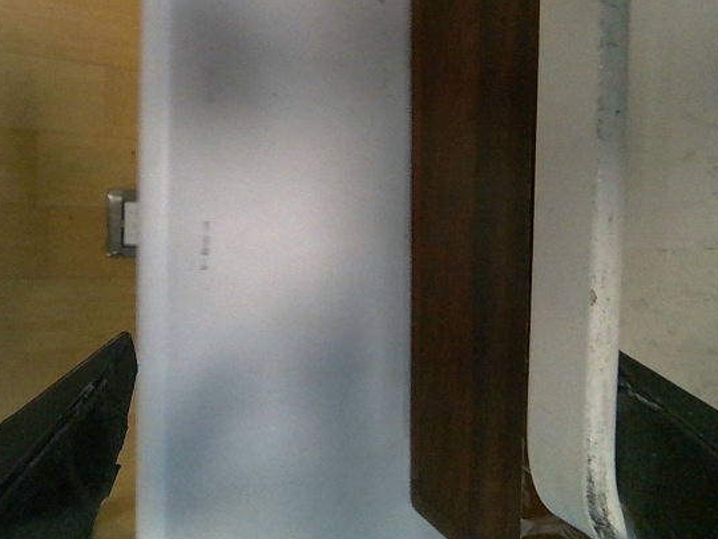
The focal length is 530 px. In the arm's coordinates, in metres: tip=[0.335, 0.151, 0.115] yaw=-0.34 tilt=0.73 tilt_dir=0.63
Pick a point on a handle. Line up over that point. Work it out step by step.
Handle: at (573, 237)
Going straight down, the gripper lands at: (170, 295)
Gap right in the image ≈ 0.026 m
Gap up in the image ≈ 0.021 m
Image right, in the arm's axes = (cos(yaw), sin(yaw)) = (cos(-0.34), sin(-0.34)) = (0.943, -0.333)
Image up, in the arm's axes = (-sin(yaw), cos(yaw)) = (0.333, 0.943)
Move = gap right × image right + gap up × image up = 0.026 × (0.943, -0.333) + 0.021 × (0.333, 0.943) = (0.032, 0.011) m
New position = tip + move = (0.335, 0.151) + (0.032, 0.011) = (0.367, 0.162) m
Distance to move = √(0.032² + 0.011²) = 0.034 m
Lined up already (within 0.02 m)? 0.034 ≥ 0.02, so no
